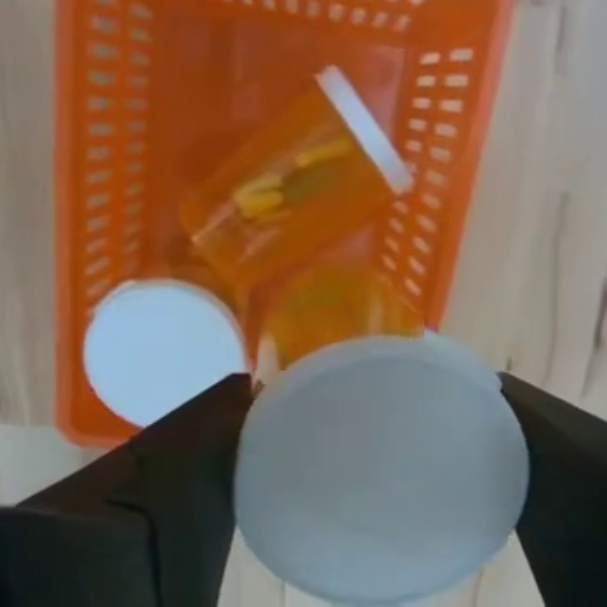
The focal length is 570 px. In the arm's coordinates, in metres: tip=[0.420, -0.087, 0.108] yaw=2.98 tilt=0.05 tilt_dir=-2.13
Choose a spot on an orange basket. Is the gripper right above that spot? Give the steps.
Orange basket: pixel (192, 56)
Going straight down, the gripper lands at: (367, 393)
Offset right in the image ~ -0.050 m
Offset up in the image ~ 0.070 m
Image right, in the arm's axes = (cos(yaw), sin(yaw)) = (cos(2.98), sin(2.98)) = (-0.987, 0.161)
Image up, in the arm's axes = (-sin(yaw), cos(yaw)) = (-0.161, -0.987)
Move = offset right * image right + offset up * image up = -0.050 * (-0.987, 0.161) + 0.070 * (-0.161, -0.987) = (0.038, -0.077) m
Target = tip + move = (0.420, -0.087) + (0.038, -0.077) = (0.458, -0.164) m
Distance to move = sqrt(0.038**2 + (-0.077)**2) = 0.086 m
Lined up (within 0.02 m)? 0.086 >= 0.02, so no
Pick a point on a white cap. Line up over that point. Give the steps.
White cap: pixel (385, 460)
Going straight down, the gripper lands at: (367, 393)
Offset right in the image ~ -0.001 m
Offset up in the image ~ 0.004 m
Image right, in the arm's axes = (cos(yaw), sin(yaw)) = (cos(2.98), sin(2.98)) = (-0.987, 0.161)
Image up, in the arm's axes = (-sin(yaw), cos(yaw)) = (-0.161, -0.987)
Move = offset right * image right + offset up * image up = -0.001 * (-0.987, 0.161) + 0.004 * (-0.161, -0.987) = (0.000, -0.004) m
Target = tip + move = (0.420, -0.087) + (0.000, -0.004) = (0.420, -0.091) m
Distance to move = sqrt(0.000**2 + (-0.004)**2) = 0.004 m
Already lined up (within 0.02 m)? 0.004 < 0.02, so yes
